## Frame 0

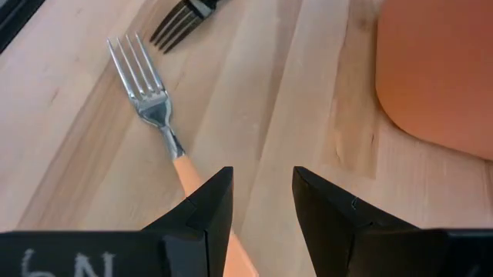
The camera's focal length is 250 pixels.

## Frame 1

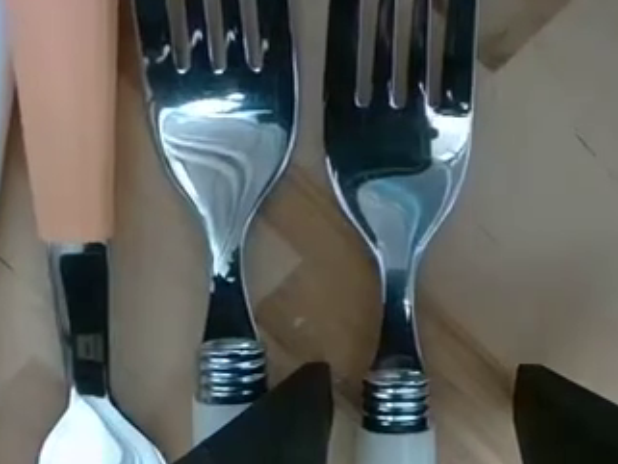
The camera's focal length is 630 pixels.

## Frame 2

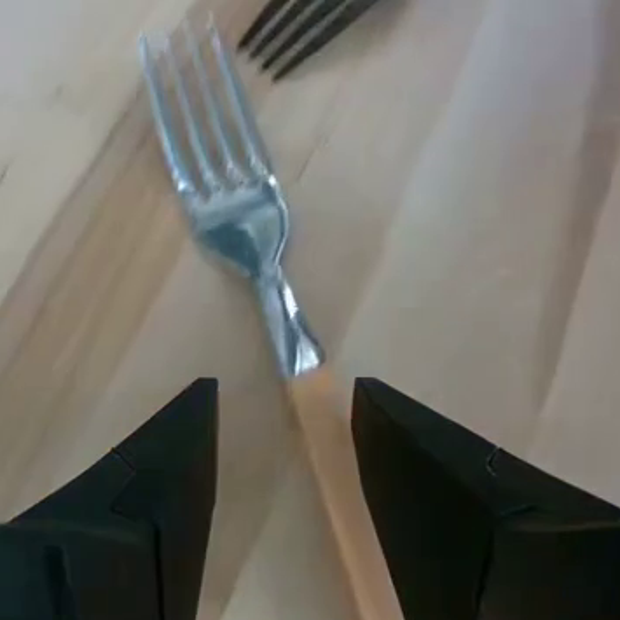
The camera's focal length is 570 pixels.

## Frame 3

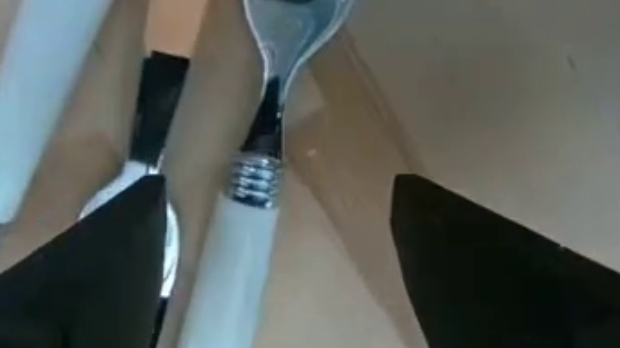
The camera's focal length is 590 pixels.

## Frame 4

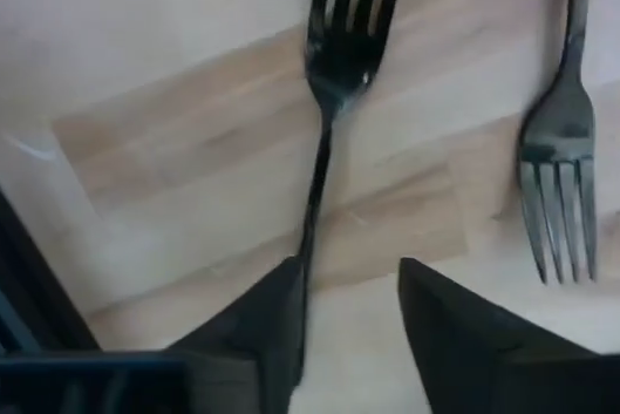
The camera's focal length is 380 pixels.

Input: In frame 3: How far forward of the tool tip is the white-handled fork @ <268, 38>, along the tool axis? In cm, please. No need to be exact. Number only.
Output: 2
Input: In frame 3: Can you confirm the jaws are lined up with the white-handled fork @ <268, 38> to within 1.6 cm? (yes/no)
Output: No
